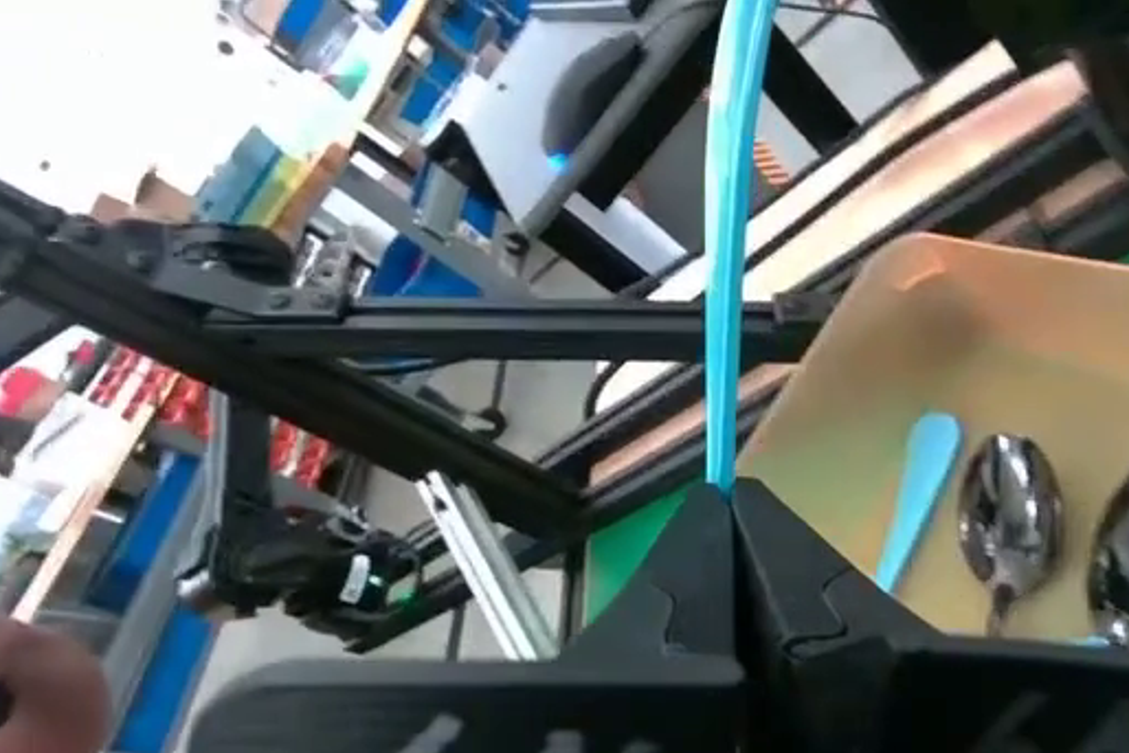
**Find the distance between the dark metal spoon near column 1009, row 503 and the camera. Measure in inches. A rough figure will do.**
9

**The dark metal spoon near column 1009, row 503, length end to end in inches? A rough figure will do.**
2

